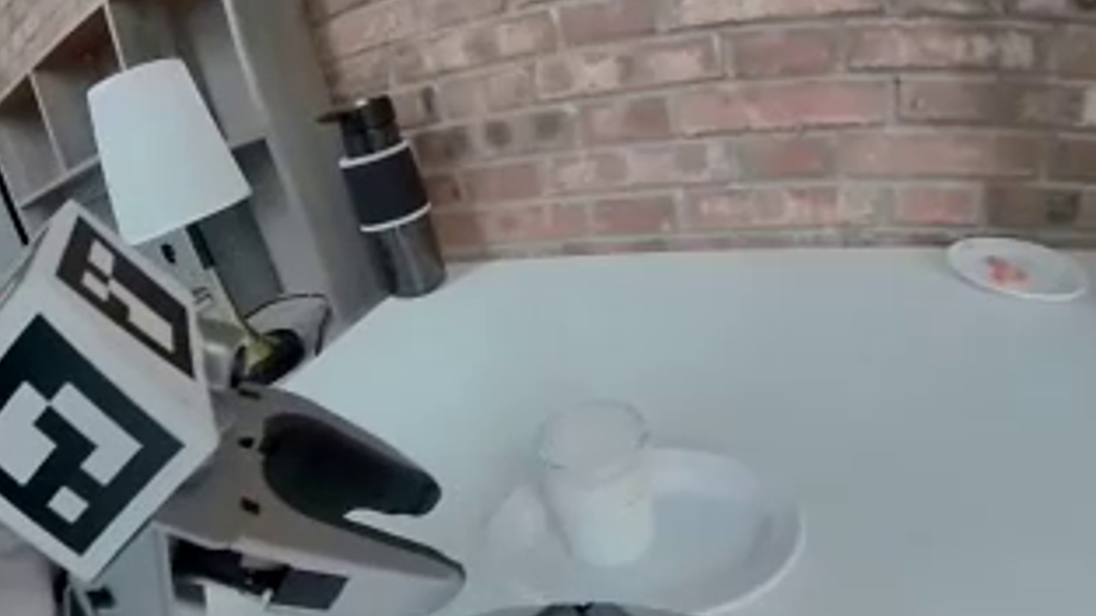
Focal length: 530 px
Question: The cup — depth? Roughly is fine. Don't use digits.
Answer: ten inches

Question: i wonder if the cup is wider than 0.91 inches
Answer yes or no.
Answer: yes

